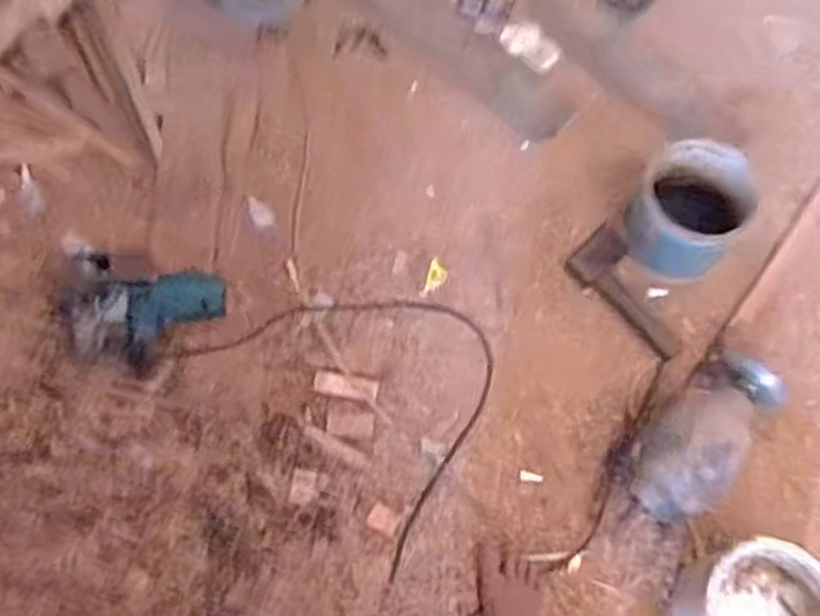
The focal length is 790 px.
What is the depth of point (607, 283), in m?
1.359
